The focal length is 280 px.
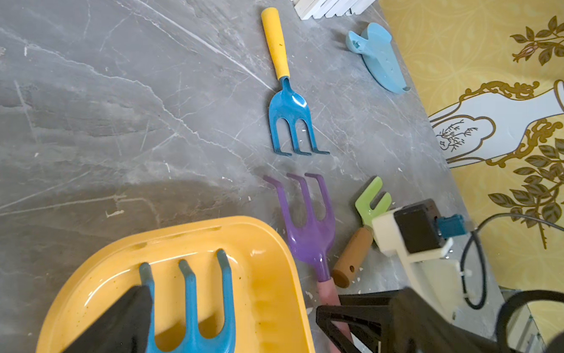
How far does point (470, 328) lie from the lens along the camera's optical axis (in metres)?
0.492

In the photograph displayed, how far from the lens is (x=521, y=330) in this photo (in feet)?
1.916

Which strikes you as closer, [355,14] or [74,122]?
[74,122]

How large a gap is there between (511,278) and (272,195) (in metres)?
0.600

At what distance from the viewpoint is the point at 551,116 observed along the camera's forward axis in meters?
0.541

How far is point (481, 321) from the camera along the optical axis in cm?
51.6

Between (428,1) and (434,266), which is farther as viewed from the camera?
(428,1)

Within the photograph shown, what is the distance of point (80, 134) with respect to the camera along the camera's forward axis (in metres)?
0.226

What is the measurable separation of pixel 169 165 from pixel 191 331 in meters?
0.131

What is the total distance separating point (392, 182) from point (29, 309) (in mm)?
455

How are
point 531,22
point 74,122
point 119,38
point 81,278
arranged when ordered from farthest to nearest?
1. point 531,22
2. point 119,38
3. point 74,122
4. point 81,278

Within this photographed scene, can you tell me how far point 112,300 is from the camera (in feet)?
0.700

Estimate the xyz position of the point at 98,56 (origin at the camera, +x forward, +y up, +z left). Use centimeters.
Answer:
(24.7, 10.6, 17.3)

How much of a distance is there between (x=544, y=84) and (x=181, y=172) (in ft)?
2.162

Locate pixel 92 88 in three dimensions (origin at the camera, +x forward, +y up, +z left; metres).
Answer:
(0.239, 0.074, 0.171)

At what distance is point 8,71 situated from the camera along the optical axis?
204mm

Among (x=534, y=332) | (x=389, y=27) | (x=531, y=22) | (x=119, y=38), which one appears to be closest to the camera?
(x=119, y=38)

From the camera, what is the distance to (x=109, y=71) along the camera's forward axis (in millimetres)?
250

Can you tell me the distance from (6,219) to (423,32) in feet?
2.581

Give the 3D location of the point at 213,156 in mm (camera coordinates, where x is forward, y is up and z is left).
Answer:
(294, 21, 73)

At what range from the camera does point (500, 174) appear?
2.021 feet

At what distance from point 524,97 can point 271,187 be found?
55.3cm
